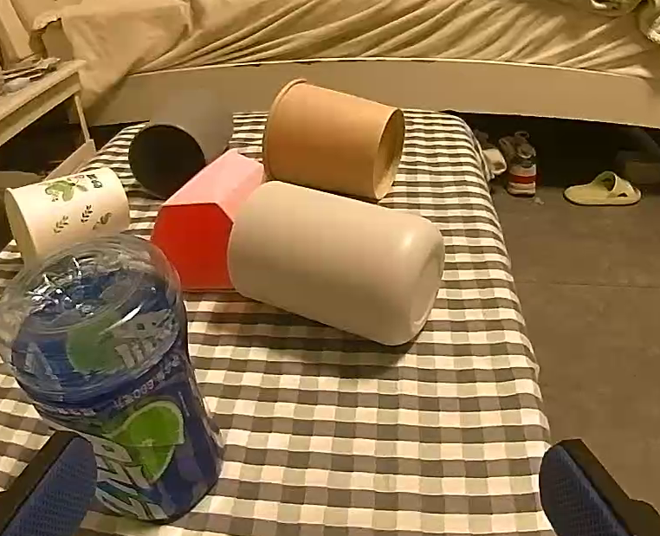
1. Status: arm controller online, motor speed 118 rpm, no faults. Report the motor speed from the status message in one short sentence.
The motor speed is 118 rpm.
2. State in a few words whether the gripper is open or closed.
It is open.
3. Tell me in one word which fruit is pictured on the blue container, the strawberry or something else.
Lime
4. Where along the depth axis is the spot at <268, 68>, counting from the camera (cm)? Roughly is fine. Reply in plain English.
It's about 126 cm away.
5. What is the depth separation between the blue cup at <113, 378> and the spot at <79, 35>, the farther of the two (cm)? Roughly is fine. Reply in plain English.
by 111 cm
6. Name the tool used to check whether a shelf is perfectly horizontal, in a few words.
A spirit level
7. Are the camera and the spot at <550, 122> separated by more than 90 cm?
yes
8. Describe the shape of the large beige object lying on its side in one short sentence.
It is a cylinder with rounded edges at one end.
